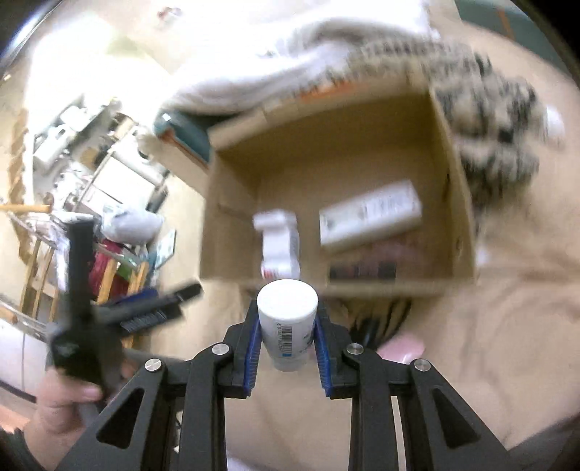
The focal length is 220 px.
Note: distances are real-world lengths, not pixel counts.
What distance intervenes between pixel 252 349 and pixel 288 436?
21.7cm

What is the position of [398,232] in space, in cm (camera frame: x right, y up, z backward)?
(12.8, 2.2, -23.6)

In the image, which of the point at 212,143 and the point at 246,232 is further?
the point at 246,232

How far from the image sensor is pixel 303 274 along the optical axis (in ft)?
0.96

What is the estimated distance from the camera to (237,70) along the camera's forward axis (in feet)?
1.42

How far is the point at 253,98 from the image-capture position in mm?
486

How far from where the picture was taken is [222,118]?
0.61 meters

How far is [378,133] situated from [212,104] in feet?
1.52

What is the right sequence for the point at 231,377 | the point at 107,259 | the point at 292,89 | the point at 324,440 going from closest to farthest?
1. the point at 231,377
2. the point at 324,440
3. the point at 292,89
4. the point at 107,259

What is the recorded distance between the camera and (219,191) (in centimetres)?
28.6

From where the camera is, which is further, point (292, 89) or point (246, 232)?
point (292, 89)

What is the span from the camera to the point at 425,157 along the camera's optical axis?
0.23 metres

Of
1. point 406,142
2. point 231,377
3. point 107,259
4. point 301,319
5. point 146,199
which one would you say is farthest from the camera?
point 146,199

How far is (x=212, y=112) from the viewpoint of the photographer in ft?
1.65

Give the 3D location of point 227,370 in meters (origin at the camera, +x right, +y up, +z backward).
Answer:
(-0.022, -0.043, -0.070)

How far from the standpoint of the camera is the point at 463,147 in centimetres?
17.2

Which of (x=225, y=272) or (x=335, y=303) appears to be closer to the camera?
(x=335, y=303)

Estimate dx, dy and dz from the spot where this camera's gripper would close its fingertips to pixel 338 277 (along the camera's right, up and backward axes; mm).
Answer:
(58, 5, -133)

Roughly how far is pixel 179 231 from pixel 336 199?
1551 millimetres

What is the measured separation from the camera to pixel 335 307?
251mm

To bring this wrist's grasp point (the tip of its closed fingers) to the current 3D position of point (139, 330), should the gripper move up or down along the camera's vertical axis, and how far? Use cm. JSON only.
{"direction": "down", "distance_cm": 2.3}

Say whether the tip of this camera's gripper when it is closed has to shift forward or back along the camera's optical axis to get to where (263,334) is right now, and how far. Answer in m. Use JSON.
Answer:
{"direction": "back", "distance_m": 0.028}

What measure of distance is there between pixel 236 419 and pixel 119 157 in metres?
2.96

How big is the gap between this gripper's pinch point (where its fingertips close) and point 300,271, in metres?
0.17

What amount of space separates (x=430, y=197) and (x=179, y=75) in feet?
2.29

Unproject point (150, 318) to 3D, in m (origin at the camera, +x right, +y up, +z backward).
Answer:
(-0.106, -0.051, -0.142)

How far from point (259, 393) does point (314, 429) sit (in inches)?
3.47
